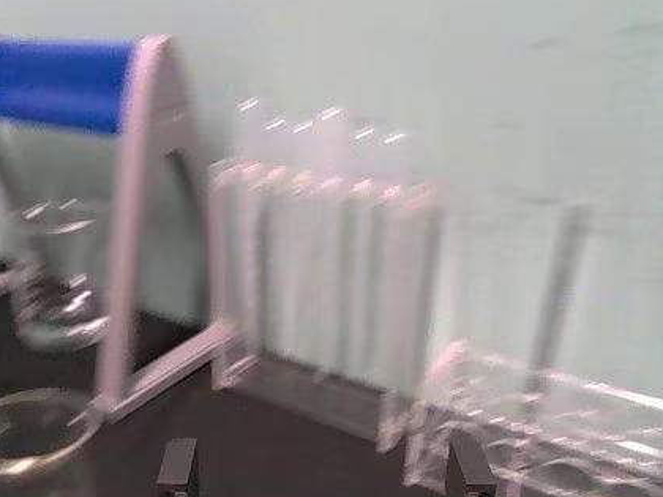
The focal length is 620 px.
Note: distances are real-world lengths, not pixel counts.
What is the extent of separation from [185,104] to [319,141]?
114mm

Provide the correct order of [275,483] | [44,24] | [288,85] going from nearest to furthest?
[275,483]
[288,85]
[44,24]

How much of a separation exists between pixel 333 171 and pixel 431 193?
0.077 meters

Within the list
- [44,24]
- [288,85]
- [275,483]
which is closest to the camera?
[275,483]

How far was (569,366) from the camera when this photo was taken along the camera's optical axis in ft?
1.425

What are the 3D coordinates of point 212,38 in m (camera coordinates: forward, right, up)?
(0.511, -0.099, 0.174)

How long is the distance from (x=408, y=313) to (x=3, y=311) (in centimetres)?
41.6

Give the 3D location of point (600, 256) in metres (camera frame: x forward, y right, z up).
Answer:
(0.404, 0.170, -0.005)

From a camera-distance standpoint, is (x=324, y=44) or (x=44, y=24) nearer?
(x=324, y=44)

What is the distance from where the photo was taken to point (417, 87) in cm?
43.4

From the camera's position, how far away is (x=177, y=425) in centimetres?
45.1

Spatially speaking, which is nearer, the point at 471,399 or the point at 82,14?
the point at 471,399

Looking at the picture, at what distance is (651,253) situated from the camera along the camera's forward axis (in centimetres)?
38.8

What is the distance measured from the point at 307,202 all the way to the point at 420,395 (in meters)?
0.176

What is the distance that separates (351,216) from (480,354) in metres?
0.140

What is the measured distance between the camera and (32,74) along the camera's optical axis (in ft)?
1.607

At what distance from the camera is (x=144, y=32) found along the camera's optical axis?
0.546 meters

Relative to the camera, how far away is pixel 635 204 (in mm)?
385

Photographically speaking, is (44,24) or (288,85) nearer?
(288,85)

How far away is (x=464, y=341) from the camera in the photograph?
18.44 inches

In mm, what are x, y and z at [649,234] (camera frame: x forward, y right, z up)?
(386, 192, 8)

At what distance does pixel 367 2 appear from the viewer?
436mm

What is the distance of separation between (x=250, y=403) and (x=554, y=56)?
0.326 m
